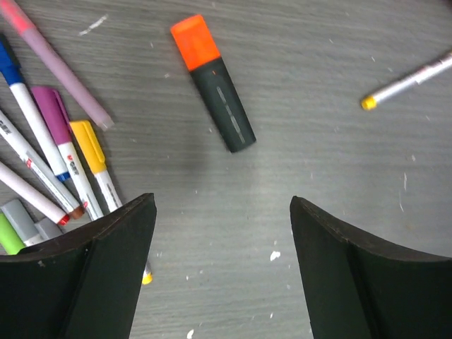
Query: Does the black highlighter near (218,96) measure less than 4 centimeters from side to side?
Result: yes
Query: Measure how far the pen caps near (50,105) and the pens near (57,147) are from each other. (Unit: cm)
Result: 3.0
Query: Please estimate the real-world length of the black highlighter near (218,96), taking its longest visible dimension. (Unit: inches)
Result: 4.1
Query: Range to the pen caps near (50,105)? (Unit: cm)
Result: 19.2
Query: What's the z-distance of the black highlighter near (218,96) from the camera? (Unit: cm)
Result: 21.1
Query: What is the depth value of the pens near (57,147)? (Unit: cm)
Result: 20.0
